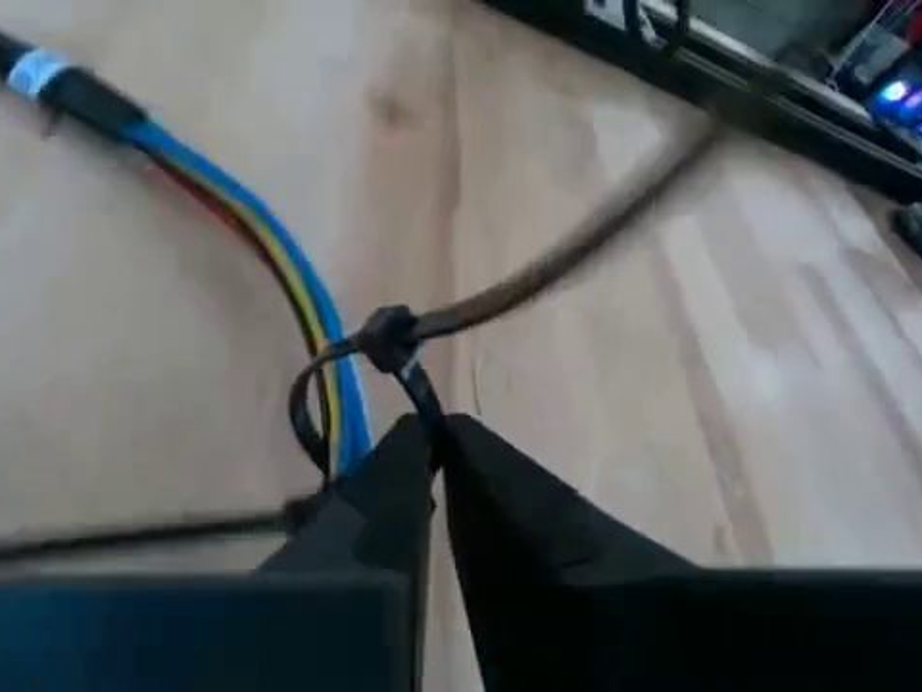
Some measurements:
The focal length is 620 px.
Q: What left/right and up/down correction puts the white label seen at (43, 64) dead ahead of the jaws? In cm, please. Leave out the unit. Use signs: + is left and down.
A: [+10.8, -7.0]
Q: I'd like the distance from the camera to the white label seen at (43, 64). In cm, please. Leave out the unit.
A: 18.1
